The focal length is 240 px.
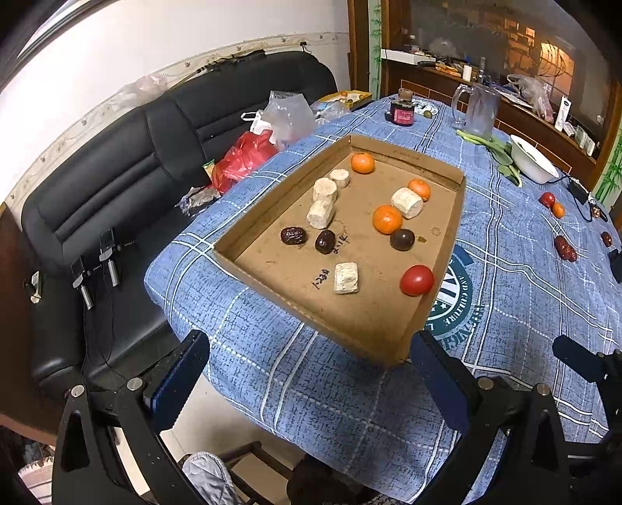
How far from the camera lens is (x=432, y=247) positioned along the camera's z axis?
0.832 ft

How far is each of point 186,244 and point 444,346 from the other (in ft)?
1.004

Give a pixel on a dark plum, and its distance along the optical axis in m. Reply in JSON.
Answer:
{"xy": [401, 239], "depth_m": 0.239}

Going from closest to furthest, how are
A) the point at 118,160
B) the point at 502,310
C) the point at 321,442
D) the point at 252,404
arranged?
the point at 321,442 → the point at 252,404 → the point at 502,310 → the point at 118,160

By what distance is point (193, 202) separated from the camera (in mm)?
822

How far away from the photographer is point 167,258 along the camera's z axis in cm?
26.1

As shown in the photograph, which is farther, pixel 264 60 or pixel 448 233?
pixel 264 60

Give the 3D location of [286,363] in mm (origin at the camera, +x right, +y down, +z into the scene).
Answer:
(-20, 84, 184)

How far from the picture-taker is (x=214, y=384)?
0.197 metres

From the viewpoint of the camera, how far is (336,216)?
0.939 ft

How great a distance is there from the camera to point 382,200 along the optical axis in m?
0.301

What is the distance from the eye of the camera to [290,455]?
0.608 m

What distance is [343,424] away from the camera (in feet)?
0.494

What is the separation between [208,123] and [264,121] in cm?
31.2

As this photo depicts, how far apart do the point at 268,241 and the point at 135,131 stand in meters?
0.940

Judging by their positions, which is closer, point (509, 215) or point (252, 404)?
point (252, 404)

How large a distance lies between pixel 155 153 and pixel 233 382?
3.248 ft

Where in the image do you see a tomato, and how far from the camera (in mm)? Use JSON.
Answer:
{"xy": [417, 280], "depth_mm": 204}

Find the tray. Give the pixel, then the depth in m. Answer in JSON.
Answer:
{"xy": [435, 223], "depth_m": 0.276}

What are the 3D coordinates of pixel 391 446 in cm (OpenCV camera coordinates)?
(6.2, 14.2, 13.5)
